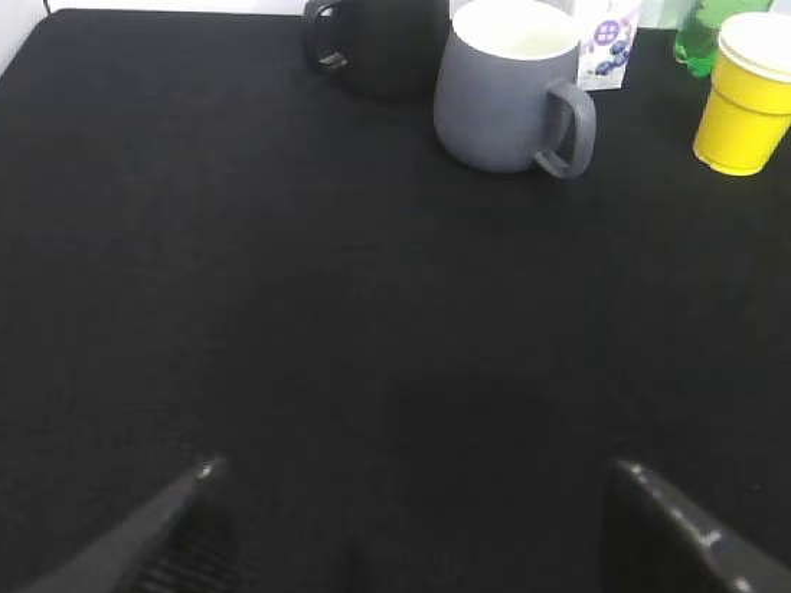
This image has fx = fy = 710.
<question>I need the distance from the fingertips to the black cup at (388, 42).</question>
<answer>about 16.6 inches</answer>
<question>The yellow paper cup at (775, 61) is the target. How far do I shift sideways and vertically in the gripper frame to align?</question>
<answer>8.6 inches right / 2.6 inches up</answer>
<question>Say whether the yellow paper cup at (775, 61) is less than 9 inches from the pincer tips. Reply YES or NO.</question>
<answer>NO</answer>
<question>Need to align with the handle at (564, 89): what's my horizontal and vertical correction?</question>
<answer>3.6 inches right / 2.0 inches up</answer>
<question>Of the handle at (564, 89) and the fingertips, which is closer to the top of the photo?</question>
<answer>the handle at (564, 89)</answer>
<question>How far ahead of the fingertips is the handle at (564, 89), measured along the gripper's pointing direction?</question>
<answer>about 13.2 inches</answer>
